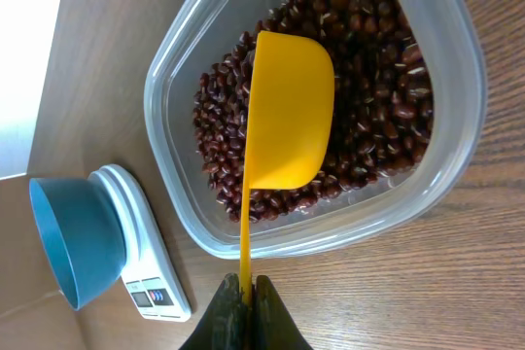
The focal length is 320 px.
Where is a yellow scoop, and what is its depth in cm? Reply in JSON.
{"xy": [292, 83], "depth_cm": 12.0}
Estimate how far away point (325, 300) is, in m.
0.223
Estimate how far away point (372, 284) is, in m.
0.192
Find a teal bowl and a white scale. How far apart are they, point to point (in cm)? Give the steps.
Teal bowl: at (76, 219), depth ~ 33.6 cm
White scale: at (148, 273), depth ~ 39.7 cm
Offset across the image ~ 9.6 cm
Depth offset = 39.7 - 33.6 = 6.1 cm
Straight-line distance = sqrt(offset across the image**2 + depth offset**2) = sqrt(9.6**2 + 6.1**2) = 11.4 cm
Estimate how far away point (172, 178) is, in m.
0.189
